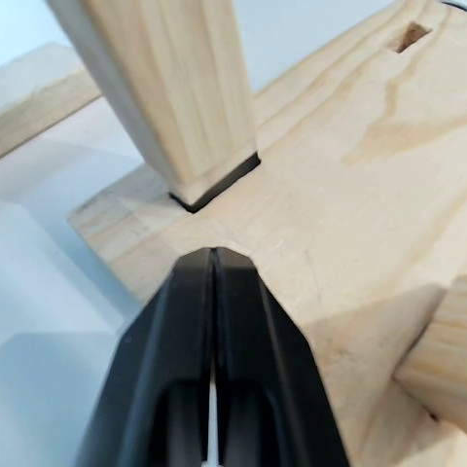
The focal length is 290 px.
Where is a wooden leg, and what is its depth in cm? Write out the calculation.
Pixel: (164, 58)
Endpoints: (113, 107), (237, 30)
Size in the image = sqrt((237 - 113)^2 + (107 - 30)^2) = 146 px
Actual size ≈ 4.0 cm
Distance from the camera = focal length * actual size / size in the image = 290 * 4.0 / 146 = 7.9 cm
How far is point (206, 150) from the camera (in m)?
0.102
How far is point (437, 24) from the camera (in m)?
0.158
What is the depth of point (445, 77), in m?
0.139
